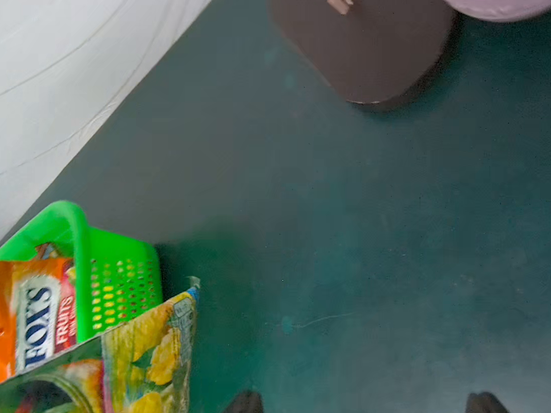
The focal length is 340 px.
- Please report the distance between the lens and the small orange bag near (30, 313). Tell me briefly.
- The estimated depth of the small orange bag near (30, 313) from the camera is 40.7cm.
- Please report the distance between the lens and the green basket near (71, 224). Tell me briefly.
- The estimated depth of the green basket near (71, 224) from the camera is 37.5cm.
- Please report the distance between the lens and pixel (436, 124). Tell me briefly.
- The estimated depth of pixel (436, 124) from the camera is 24.3cm.
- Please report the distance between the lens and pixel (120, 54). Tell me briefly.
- The estimated depth of pixel (120, 54) from the camera is 54.1cm.
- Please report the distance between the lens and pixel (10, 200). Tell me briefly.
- The estimated depth of pixel (10, 200) from the camera is 76.8cm.
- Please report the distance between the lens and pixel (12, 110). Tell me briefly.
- The estimated depth of pixel (12, 110) from the camera is 59.2cm.
